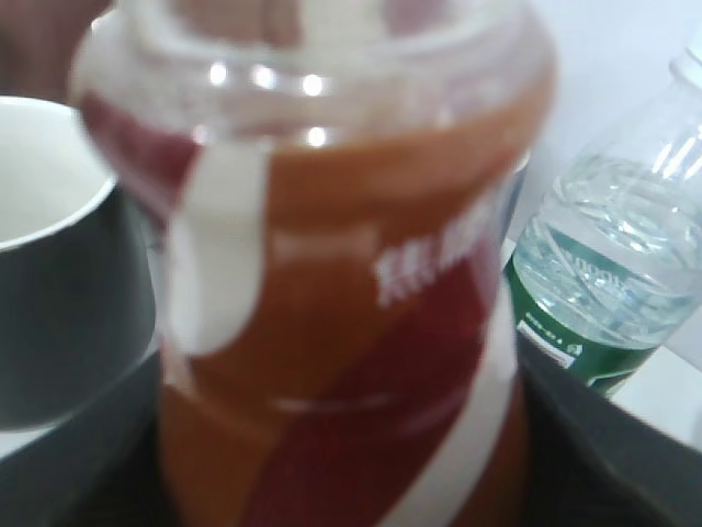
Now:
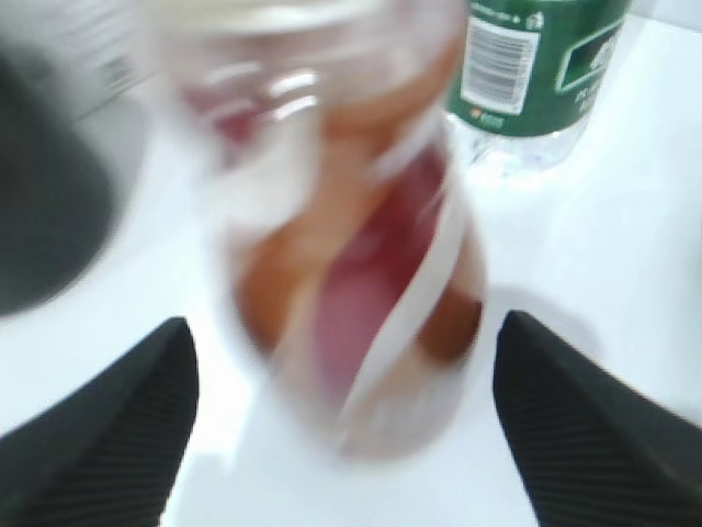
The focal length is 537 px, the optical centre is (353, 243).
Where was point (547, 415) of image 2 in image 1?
on the gripper
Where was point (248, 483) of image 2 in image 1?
out of view
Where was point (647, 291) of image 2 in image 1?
out of view
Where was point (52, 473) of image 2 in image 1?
on the gripper
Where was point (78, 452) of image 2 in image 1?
on the gripper
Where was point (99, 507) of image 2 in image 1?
on the gripper
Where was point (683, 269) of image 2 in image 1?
out of view
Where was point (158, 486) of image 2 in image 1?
on the gripper
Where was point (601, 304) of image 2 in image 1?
out of view
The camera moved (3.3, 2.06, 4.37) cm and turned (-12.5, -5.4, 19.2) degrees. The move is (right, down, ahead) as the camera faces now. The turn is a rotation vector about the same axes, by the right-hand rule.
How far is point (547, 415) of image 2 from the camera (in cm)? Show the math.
Same point in image 1: it moves with the camera, so can't triangulate
Estimated depth: about 9.4 cm
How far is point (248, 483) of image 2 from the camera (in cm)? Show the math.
Same point in image 1: out of view, so can't triangulate
Estimated depth: about 14.1 cm
